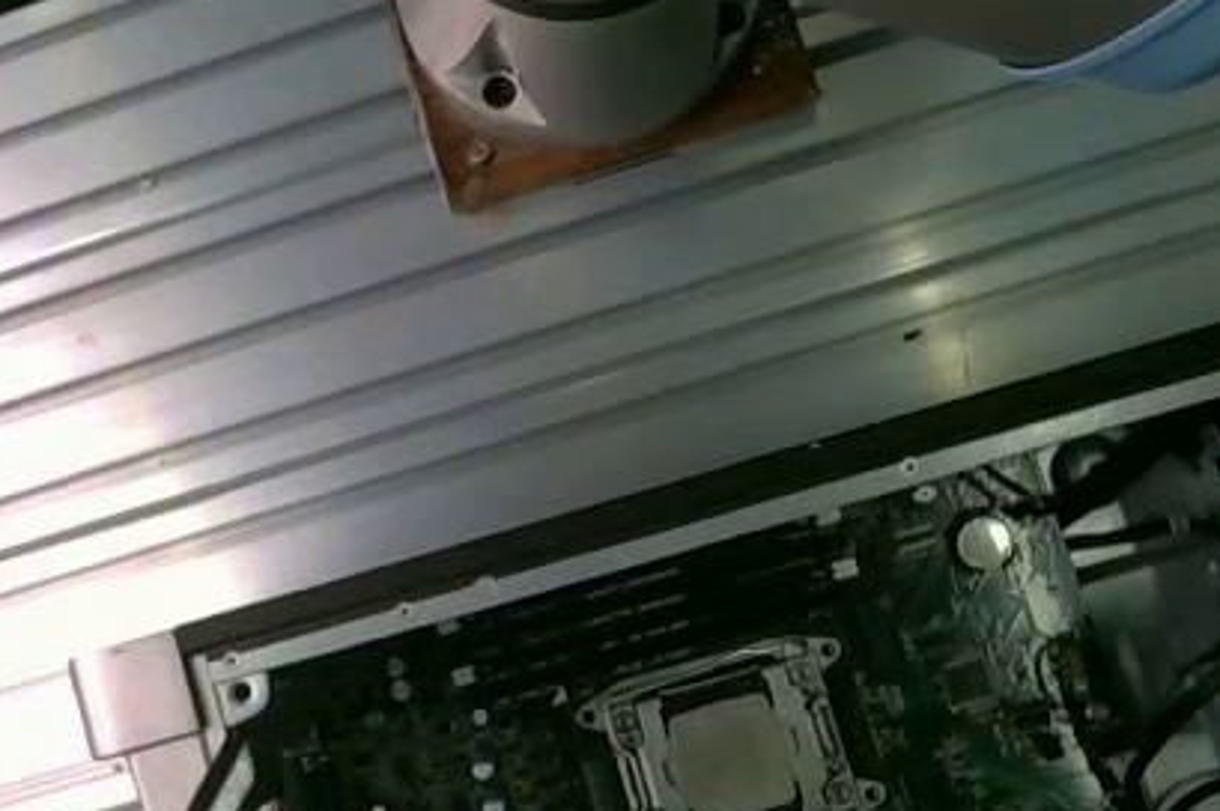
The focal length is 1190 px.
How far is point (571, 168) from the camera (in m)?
0.49
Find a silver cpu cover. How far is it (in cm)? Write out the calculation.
Location: (732, 761)
Edge pixels: (624, 785), (835, 721)
Size in the image = √((835 - 624)² + (785 - 721)²) = 220 px
True size ≈ 8.3 cm
Depth = focal length · true size / size in the image = 1190 · 8.3 / 220 = 44.9 cm
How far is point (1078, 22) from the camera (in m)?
0.30
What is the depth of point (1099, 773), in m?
0.43
